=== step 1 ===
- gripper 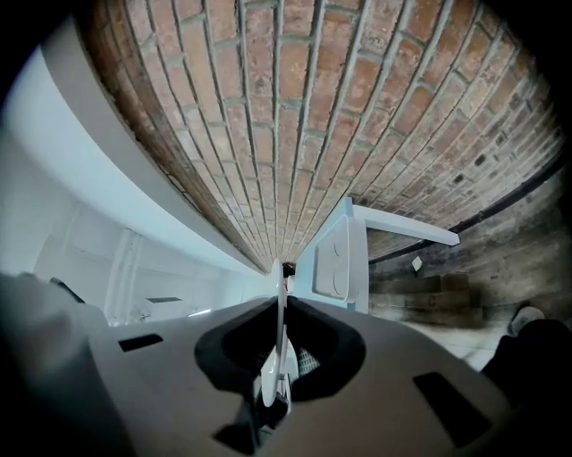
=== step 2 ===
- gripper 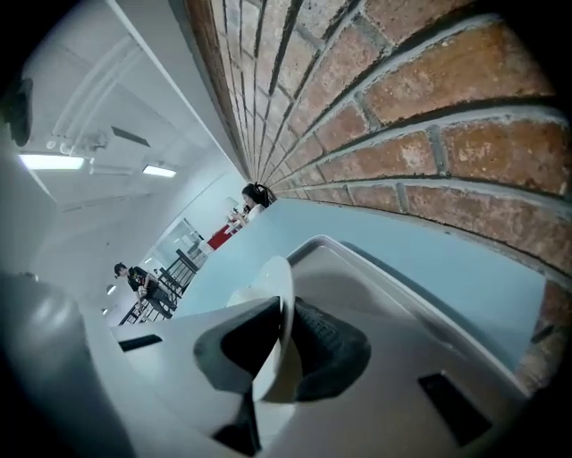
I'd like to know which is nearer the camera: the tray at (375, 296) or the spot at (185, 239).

That's the tray at (375, 296).

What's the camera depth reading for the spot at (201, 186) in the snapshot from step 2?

I'd say 338.7 cm.

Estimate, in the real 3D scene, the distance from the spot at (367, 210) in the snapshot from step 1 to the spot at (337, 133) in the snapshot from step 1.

They're about 28.1 cm apart.

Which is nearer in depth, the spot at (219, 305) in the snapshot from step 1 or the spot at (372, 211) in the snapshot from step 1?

Going with the spot at (372, 211) in the snapshot from step 1.

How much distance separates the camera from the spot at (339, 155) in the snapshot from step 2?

Depth: 20.3 cm.

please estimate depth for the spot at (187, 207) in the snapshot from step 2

About 343.1 cm.

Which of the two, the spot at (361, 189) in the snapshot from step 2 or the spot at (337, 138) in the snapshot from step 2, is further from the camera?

The spot at (361, 189) in the snapshot from step 2 is deeper.

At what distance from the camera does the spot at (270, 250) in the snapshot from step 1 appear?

Looks like 134.3 cm.

